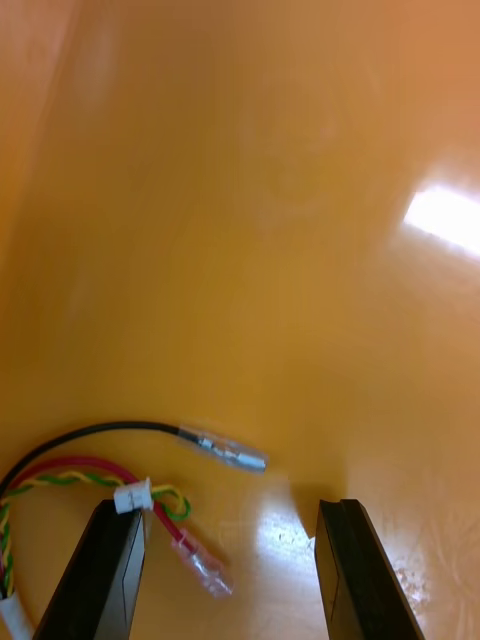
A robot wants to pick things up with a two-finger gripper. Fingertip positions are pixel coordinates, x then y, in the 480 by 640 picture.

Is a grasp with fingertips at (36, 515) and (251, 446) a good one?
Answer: Yes

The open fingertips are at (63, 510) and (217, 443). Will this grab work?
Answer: Yes

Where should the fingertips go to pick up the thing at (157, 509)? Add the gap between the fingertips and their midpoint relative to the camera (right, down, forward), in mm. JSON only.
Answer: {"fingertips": [[80, 544], [203, 427]], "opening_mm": 45, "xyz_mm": [-22, 41, 96]}

